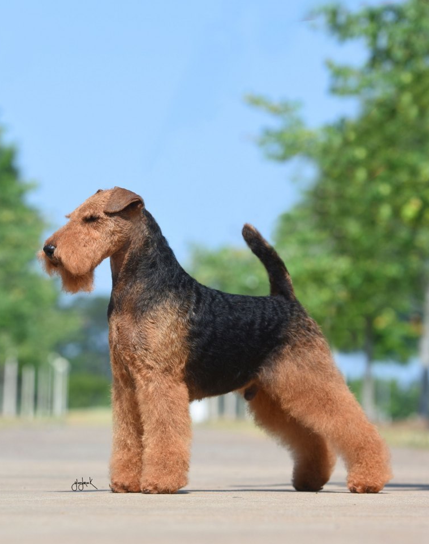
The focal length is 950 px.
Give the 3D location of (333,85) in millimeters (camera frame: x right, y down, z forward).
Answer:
(2599, -4056, 20815)

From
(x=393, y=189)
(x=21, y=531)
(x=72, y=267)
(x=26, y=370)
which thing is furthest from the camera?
(x=26, y=370)

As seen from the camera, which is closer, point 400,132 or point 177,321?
point 177,321

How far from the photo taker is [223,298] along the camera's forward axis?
657cm

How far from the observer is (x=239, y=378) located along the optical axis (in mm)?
6491

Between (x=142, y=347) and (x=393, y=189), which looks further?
(x=393, y=189)

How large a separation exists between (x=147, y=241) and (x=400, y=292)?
21.4 metres

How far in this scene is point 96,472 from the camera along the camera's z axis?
927cm

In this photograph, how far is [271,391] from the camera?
6.50 m

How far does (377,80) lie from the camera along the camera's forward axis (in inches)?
753

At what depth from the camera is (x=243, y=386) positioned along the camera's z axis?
21.5 feet

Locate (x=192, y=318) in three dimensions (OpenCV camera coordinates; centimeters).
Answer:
(-14, 31, 630)

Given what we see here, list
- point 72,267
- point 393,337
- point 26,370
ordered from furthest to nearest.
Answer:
point 26,370, point 393,337, point 72,267

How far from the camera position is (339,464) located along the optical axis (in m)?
11.5

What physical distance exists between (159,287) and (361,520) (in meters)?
2.35

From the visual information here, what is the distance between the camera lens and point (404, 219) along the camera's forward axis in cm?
1822

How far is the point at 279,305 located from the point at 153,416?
1.38 meters

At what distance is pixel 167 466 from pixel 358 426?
56.4 inches

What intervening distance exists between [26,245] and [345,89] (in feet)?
51.6

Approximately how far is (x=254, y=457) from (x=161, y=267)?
24.0 ft

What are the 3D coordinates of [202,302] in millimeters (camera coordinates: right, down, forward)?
(-82, 204, 6425)

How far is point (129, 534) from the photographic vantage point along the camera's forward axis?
3784 mm

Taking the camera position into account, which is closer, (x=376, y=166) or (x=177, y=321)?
(x=177, y=321)
